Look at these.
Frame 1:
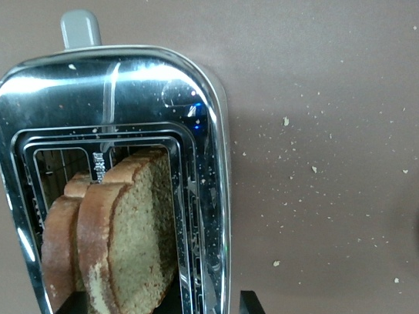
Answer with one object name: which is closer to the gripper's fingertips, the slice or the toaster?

slice

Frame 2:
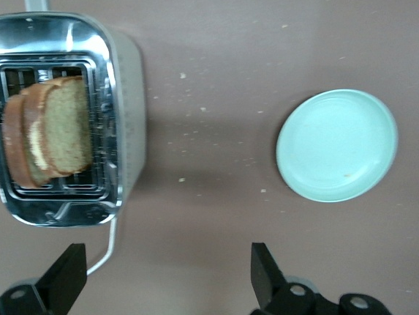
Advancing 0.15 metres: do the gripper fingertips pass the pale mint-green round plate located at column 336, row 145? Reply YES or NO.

NO

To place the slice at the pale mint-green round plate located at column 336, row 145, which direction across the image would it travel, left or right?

right

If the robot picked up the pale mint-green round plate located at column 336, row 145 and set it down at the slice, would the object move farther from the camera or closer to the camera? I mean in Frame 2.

closer

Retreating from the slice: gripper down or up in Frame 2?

down

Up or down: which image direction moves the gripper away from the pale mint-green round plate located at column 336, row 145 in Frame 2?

down

